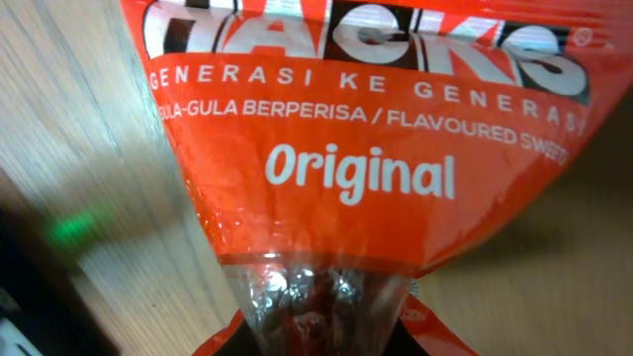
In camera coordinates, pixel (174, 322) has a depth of 0.208 m.
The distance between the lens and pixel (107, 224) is 0.181 m.
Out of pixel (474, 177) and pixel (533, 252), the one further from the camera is pixel (533, 252).
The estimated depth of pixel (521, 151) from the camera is 0.072 m.
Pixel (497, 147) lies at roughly 0.071 m from the camera.
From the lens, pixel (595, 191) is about 0.110 m away.
